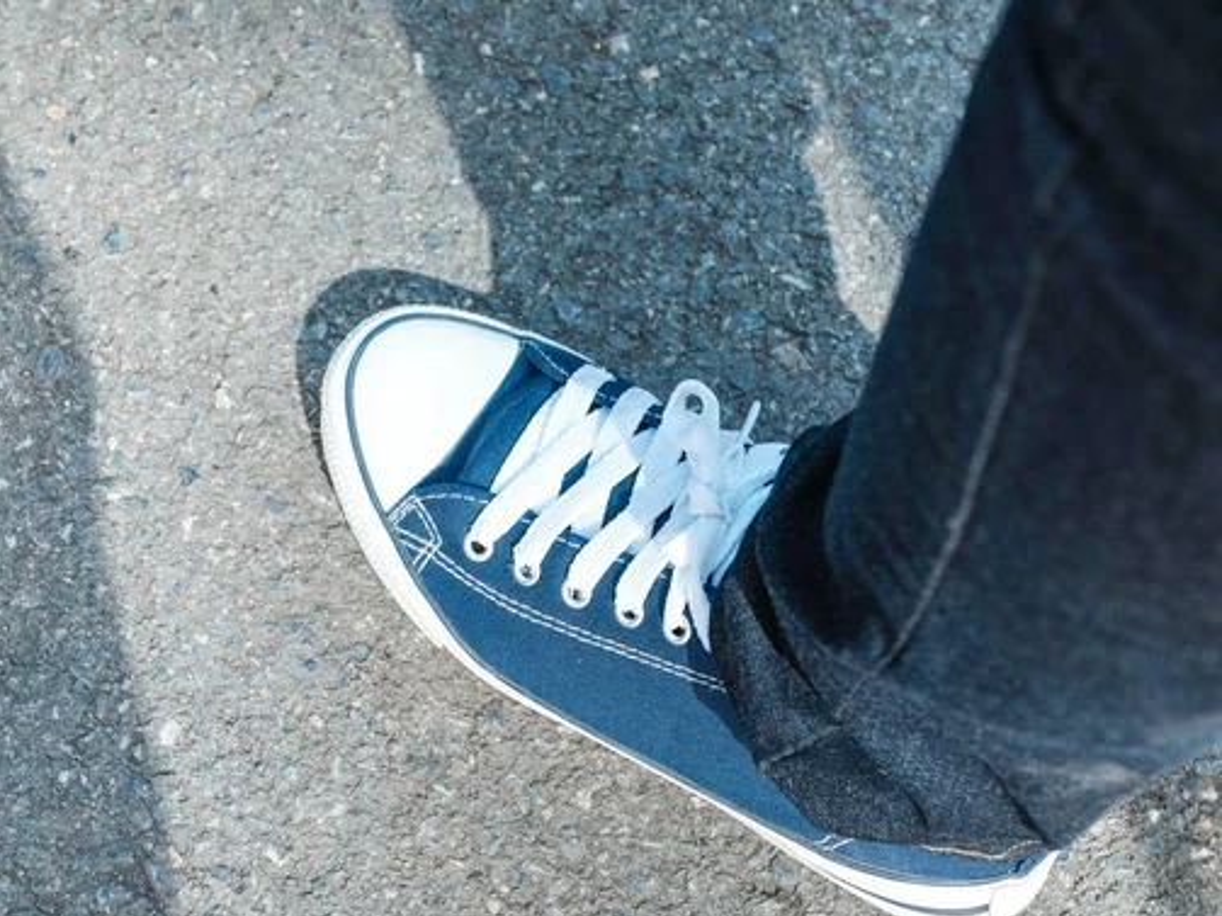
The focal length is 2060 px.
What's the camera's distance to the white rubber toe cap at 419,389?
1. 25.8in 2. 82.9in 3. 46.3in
1
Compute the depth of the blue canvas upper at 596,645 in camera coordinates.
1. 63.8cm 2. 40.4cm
1
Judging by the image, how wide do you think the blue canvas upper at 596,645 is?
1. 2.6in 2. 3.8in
2
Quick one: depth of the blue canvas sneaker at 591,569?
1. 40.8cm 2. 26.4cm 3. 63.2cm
3
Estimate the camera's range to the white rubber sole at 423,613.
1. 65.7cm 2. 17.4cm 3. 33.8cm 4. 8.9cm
1
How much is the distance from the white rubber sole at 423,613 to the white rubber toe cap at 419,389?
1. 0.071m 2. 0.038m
1
